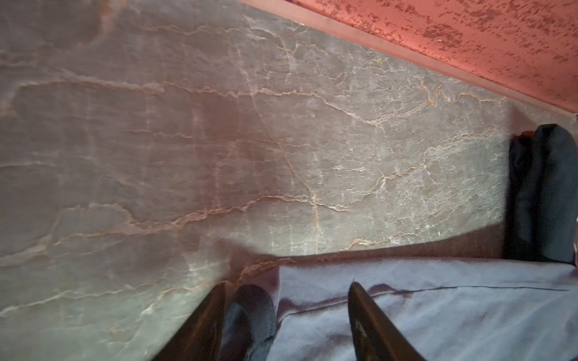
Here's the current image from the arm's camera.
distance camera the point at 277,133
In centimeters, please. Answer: About 13.9cm from the camera.
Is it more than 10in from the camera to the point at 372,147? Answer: no
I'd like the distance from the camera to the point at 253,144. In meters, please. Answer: About 0.132m from the camera.
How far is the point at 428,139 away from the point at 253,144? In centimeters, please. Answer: Just about 17.3cm.
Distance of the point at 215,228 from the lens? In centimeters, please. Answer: I'd estimate 12.1cm.
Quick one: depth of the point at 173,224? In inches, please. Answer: It's 4.4in away.
